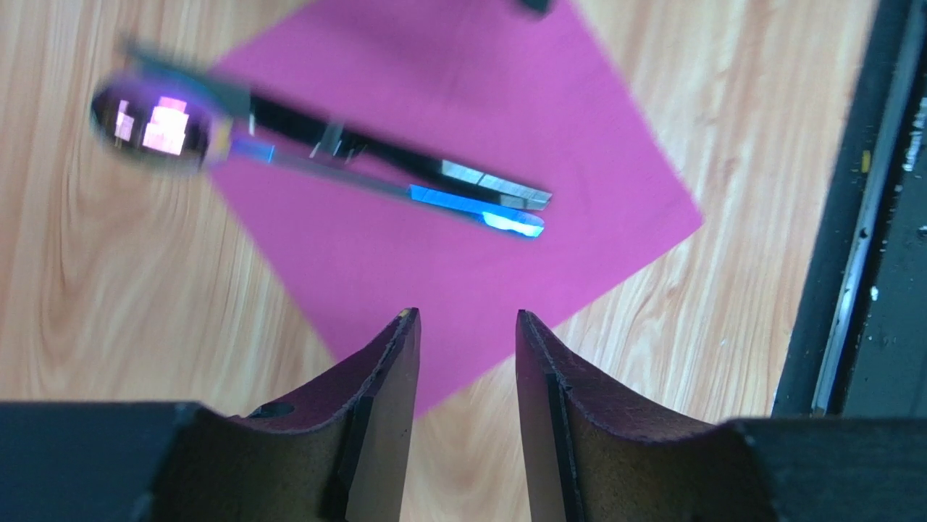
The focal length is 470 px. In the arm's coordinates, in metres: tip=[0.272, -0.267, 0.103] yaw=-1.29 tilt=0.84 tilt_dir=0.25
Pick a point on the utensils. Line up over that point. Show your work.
Utensils: at (361, 179)
Where the gripper would land: (462, 296)
Offset right in the image: about -0.051 m
Offset up in the image: about 0.060 m
Image right, in the arm's axes = (cos(yaw), sin(yaw)) = (cos(-1.29), sin(-1.29)) = (0.277, -0.961)
Image up, in the arm's axes = (-sin(yaw), cos(yaw)) = (0.961, 0.277)
Move = offset right * image right + offset up * image up = -0.051 * (0.277, -0.961) + 0.060 * (0.961, 0.277) = (0.044, 0.066) m
Target = tip + move = (0.272, -0.267) + (0.044, 0.066) = (0.316, -0.201) m
Distance to move = sqrt(0.044^2 + 0.066^2) = 0.079 m
Lined up before the move (within 0.02 m)? 0.079 >= 0.02, so no
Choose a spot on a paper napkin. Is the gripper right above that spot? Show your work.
Paper napkin: at (458, 98)
Where the gripper would land: (462, 296)
Offset right in the image: about -0.003 m
Offset up in the image: about 0.101 m
Image right, in the arm's axes = (cos(yaw), sin(yaw)) = (cos(-1.29), sin(-1.29)) = (0.277, -0.961)
Image up, in the arm's axes = (-sin(yaw), cos(yaw)) = (0.961, 0.277)
Move = offset right * image right + offset up * image up = -0.003 * (0.277, -0.961) + 0.101 * (0.961, 0.277) = (0.096, 0.031) m
Target = tip + move = (0.272, -0.267) + (0.096, 0.031) = (0.368, -0.236) m
Distance to move = sqrt(0.096^2 + 0.031^2) = 0.101 m
Lined up (within 0.02 m)? 0.101 >= 0.02, so no
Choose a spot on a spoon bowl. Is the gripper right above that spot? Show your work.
Spoon bowl: at (152, 122)
Where the gripper would land: (462, 296)
Offset right in the image: about -0.135 m
Offset up in the image: about 0.077 m
Image right, in the arm's axes = (cos(yaw), sin(yaw)) = (cos(-1.29), sin(-1.29)) = (0.277, -0.961)
Image up, in the arm's axes = (-sin(yaw), cos(yaw)) = (0.961, 0.277)
Move = offset right * image right + offset up * image up = -0.135 * (0.277, -0.961) + 0.077 * (0.961, 0.277) = (0.037, 0.151) m
Target = tip + move = (0.272, -0.267) + (0.037, 0.151) = (0.309, -0.116) m
Distance to move = sqrt(0.037^2 + 0.151^2) = 0.155 m
Lined up (within 0.02 m)? 0.155 >= 0.02, so no
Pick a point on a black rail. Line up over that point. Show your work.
Black rail: at (860, 217)
Where the gripper would land: (462, 296)
Offset right in the image: about 0.220 m
Offset up in the image: about 0.045 m
Image right, in the arm's axes = (cos(yaw), sin(yaw)) = (cos(-1.29), sin(-1.29)) = (0.277, -0.961)
Image up, in the arm's axes = (-sin(yaw), cos(yaw)) = (0.961, 0.277)
Move = offset right * image right + offset up * image up = 0.220 * (0.277, -0.961) + 0.045 * (0.961, 0.277) = (0.104, -0.199) m
Target = tip + move = (0.272, -0.267) + (0.104, -0.199) = (0.376, -0.466) m
Distance to move = sqrt(0.104^2 + (-0.199)^2) = 0.225 m
Lined up before the move (within 0.02 m)? 0.225 >= 0.02, so no
